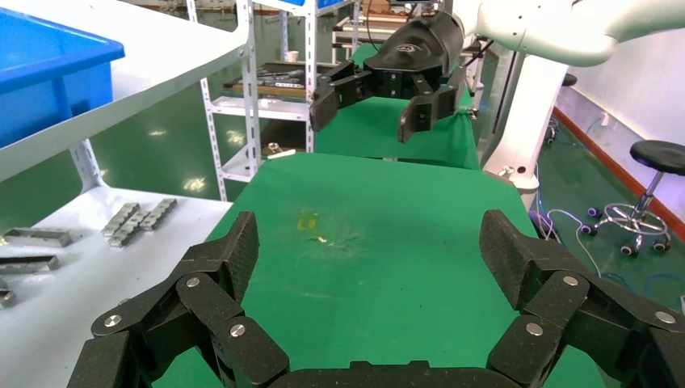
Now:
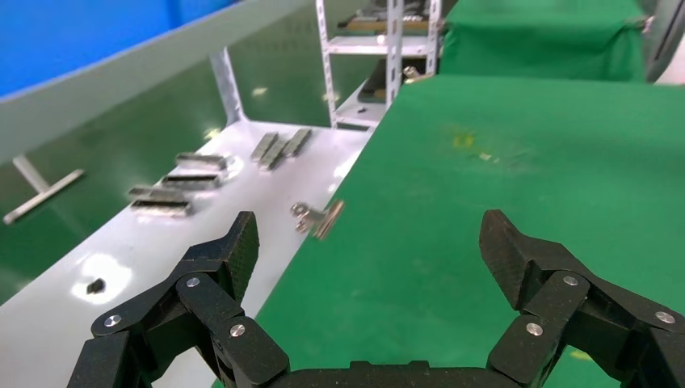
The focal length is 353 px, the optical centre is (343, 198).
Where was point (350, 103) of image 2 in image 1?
[239, 158]
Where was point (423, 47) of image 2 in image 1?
[302, 115]
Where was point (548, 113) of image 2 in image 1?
[384, 195]
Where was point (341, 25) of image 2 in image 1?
[227, 86]
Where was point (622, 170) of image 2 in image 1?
[429, 252]
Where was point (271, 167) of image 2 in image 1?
[123, 243]
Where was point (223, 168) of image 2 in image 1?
[65, 246]
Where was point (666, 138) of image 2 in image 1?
[465, 220]
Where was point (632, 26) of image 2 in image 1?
[465, 111]
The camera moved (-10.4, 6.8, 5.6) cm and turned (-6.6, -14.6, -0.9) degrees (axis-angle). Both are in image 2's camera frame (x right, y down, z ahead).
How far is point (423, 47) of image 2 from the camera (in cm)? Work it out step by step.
Same point in image 1: (302, 115)
Lens distortion: small
Without the rotation = (302, 115) rotated by (6.6, 14.6, 0.9) degrees = (394, 70)
Disparity in x = 394 - 423 = -29 px
Pixels from centre = 394 - 343 = 51 px
Depth = (focal length · move right - pixels from centre · move ahead) / disparity = (353 · (-10.4) - 51 · 5.6) / (-29) = (-3671.2 - 285.6) / (-29) = -3956.8 / (-29) = 136.4 cm
